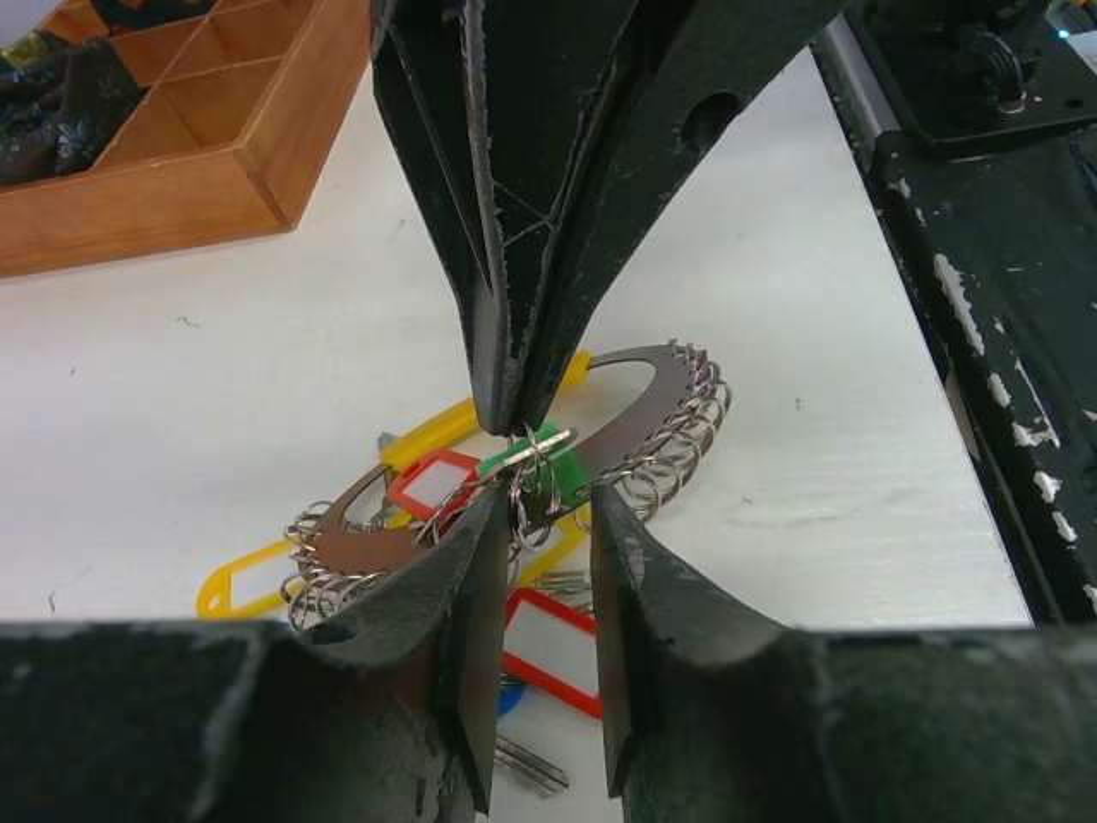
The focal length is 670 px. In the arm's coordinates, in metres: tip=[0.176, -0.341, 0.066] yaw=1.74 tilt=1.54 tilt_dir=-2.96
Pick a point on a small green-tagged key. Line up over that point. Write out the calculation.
Small green-tagged key: at (569, 470)
Spot straight below the gripper: (555, 509)
Gap right in the image ≈ 0.002 m
Gap up in the image ≈ 0.012 m
Image right, in the arm's axes = (cos(yaw), sin(yaw)) = (cos(1.74), sin(1.74)) = (-0.168, 0.986)
Image up, in the arm's axes = (-sin(yaw), cos(yaw)) = (-0.986, -0.168)
Move = gap right × image right + gap up × image up = 0.002 × (-0.168, 0.986) + 0.012 × (-0.986, -0.168) = (-0.012, 0.000) m
Target = tip + move = (0.176, -0.341) + (-0.012, 0.000) = (0.164, -0.341) m
Length of the move = √((-0.012)² + 0.000²) = 0.012 m
Lined up before the move (within 0.02 m)? 0.012 < 0.02, so yes
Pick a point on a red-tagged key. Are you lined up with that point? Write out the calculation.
Red-tagged key: at (436, 475)
Spot straight below the gripper: (555, 509)
Gap right in the image ≈ -0.041 m
Gap up in the image ≈ 0.027 m
Image right, in the arm's axes = (cos(yaw), sin(yaw)) = (cos(1.74), sin(1.74)) = (-0.168, 0.986)
Image up, in the arm's axes = (-sin(yaw), cos(yaw)) = (-0.986, -0.168)
Move = gap right × image right + gap up × image up = -0.041 × (-0.168, 0.986) + 0.027 × (-0.986, -0.168) = (-0.020, -0.045) m
Target = tip + move = (0.176, -0.341) + (-0.020, -0.045) = (0.156, -0.386) m
Length of the move = √((-0.020)² + (-0.045)²) = 0.049 m
Lined up (within 0.02 m)? 0.049 ≥ 0.02, so no
